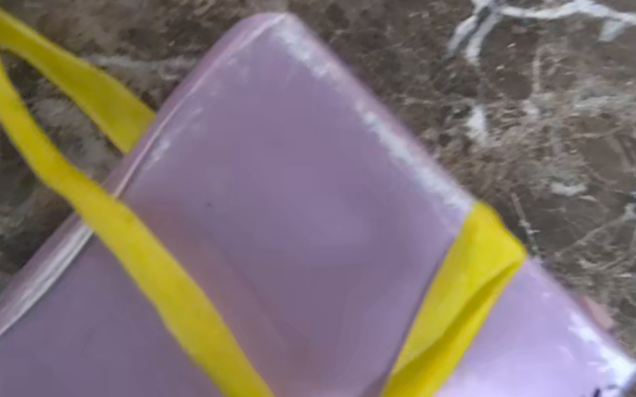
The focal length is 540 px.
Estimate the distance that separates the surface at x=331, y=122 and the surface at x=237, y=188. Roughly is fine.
3 cm
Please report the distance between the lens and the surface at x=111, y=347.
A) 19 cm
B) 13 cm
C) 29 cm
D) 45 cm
B
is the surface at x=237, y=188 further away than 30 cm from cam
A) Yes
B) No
B
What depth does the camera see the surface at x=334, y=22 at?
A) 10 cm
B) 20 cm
B
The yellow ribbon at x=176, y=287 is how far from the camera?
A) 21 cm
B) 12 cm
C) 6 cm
B
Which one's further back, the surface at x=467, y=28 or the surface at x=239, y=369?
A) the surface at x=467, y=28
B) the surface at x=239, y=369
A
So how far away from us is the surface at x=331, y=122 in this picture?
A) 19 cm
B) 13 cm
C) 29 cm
B
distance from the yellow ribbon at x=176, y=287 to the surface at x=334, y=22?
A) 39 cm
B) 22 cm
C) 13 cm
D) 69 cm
C
